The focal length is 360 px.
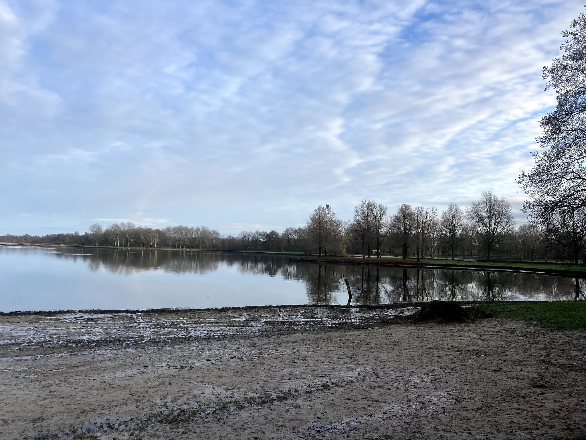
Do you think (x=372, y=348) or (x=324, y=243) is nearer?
(x=372, y=348)

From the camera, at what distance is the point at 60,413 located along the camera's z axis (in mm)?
5371

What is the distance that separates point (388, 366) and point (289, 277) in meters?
33.5

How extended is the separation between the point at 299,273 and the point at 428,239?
3350 centimetres

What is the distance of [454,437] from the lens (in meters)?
4.47

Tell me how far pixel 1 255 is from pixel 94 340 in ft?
251

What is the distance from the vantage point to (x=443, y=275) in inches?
1656

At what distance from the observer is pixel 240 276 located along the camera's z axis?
41.5m

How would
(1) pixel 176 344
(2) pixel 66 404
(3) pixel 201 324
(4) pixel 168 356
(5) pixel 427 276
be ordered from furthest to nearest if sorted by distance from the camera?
(5) pixel 427 276 → (3) pixel 201 324 → (1) pixel 176 344 → (4) pixel 168 356 → (2) pixel 66 404

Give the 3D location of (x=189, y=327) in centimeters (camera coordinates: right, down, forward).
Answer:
(-394, 410, 1384)

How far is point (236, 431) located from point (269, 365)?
11.1 feet

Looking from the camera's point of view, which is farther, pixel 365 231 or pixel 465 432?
pixel 365 231

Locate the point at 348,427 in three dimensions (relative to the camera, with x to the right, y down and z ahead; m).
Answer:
(0.74, 2.75, 4.82)

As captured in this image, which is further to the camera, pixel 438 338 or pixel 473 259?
pixel 473 259

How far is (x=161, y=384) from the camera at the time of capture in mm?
6754

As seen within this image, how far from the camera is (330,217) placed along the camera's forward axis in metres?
75.8

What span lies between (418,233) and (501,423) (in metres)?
63.5

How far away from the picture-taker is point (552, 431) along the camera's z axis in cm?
457

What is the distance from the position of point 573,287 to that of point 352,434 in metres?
32.9

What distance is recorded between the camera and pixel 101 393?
6293 millimetres

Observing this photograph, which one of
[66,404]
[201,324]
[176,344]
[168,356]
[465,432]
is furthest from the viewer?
[201,324]

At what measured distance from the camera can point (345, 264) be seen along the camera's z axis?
63750mm

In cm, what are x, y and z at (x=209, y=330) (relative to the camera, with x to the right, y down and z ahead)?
(-307, 404, 1335)
